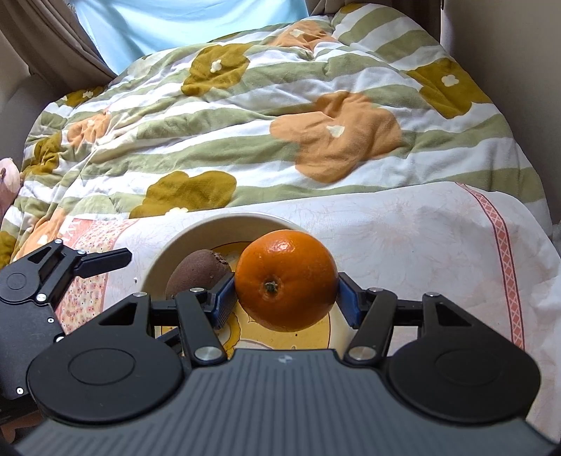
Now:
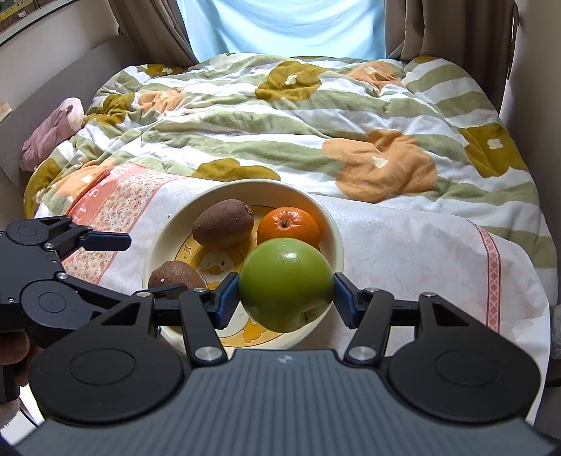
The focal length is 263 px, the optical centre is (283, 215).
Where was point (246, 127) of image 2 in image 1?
[182, 131]
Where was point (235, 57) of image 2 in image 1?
[152, 59]
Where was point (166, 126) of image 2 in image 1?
[101, 156]
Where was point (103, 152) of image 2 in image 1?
[50, 204]
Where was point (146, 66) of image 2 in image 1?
[65, 97]
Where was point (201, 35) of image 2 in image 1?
[112, 46]
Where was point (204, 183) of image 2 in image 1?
[159, 225]
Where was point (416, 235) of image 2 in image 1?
[414, 225]
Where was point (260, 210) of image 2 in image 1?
[232, 248]
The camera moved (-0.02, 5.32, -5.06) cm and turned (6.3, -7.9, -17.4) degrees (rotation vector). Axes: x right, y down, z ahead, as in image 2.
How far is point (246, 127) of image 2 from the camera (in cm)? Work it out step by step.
Same point in image 1: (182, 131)
Lens distortion: too large to triangulate
Depth ≈ 74.1 cm
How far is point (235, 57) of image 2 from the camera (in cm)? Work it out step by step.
Same point in image 1: (152, 59)
Lens distortion: too large to triangulate
Depth ≈ 104.4 cm
